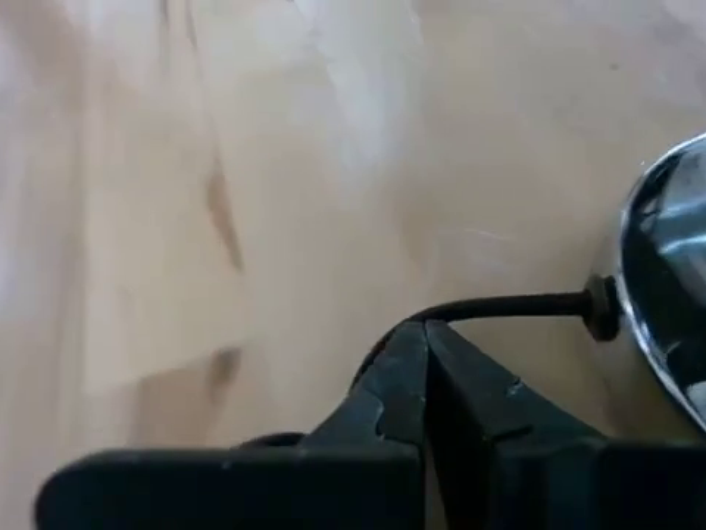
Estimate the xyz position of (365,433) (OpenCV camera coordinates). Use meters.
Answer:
(0.002, 0.021, 0.059)

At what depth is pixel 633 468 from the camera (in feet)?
0.110

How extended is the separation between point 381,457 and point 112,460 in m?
0.019

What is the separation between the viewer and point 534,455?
0.052m

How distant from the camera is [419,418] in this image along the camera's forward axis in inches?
2.47

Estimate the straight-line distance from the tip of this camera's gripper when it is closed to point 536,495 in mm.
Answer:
59

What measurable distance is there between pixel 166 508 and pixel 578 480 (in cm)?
3.4

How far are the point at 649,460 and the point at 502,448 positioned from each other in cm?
2.6

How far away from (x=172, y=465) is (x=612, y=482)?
33 millimetres

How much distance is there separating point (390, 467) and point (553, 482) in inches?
0.87

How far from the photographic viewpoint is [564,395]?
0.352 feet

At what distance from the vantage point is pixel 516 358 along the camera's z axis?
0.114 m

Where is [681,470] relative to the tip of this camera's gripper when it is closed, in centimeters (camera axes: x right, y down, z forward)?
(0.6, -0.4, -7.5)

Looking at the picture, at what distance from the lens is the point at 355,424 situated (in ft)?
0.201

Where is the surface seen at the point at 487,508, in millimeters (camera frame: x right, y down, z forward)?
(19, 34, 65)

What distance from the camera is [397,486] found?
34 millimetres

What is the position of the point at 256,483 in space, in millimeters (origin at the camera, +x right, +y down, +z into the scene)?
(-7, 16, 35)

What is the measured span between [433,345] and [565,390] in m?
0.043

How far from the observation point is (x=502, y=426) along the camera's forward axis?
60 millimetres

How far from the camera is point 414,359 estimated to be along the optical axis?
3.19 inches
